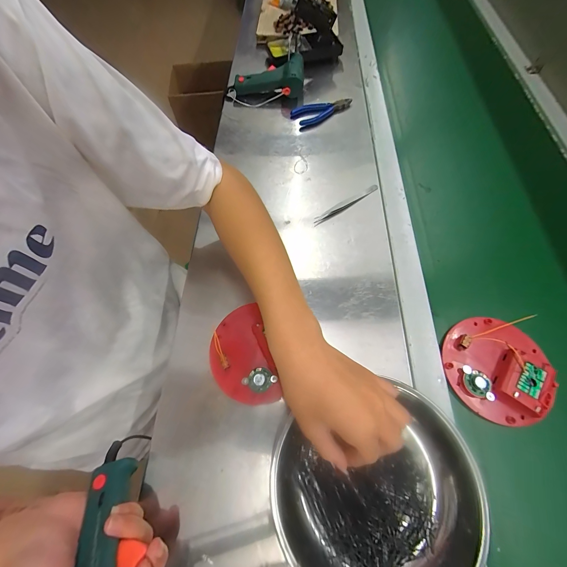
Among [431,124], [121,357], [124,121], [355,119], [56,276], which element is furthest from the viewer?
[431,124]

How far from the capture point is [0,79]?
0.543 ft

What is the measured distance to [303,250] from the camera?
40.1 cm

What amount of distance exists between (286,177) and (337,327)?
0.907 feet

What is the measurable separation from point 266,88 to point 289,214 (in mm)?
330

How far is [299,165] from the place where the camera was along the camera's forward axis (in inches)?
19.18

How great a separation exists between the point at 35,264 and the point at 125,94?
0.533 feet

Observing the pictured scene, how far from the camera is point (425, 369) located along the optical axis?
32.6cm

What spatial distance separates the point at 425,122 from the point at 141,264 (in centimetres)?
120.1

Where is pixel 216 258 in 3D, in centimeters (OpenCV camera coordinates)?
(-11.9, -4.5, 47.8)

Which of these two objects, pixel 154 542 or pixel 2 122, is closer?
pixel 2 122

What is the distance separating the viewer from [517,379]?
0.30 meters

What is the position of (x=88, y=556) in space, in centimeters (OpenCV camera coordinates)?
(-16.2, 22.6, 22.2)

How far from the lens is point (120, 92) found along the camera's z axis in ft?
0.73

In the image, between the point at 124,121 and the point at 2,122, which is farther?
the point at 124,121

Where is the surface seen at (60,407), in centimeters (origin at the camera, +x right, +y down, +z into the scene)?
(-23.5, 13.0, 28.2)

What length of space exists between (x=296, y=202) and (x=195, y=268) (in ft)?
0.72

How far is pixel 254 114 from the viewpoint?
22.16 inches

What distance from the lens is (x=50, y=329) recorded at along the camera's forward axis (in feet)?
0.85

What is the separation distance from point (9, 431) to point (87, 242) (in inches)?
7.57

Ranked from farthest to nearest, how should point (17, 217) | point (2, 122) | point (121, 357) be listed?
point (121, 357) > point (17, 217) > point (2, 122)

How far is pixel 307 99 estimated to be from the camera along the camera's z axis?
0.55 metres

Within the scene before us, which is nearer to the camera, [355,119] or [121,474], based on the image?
[121,474]
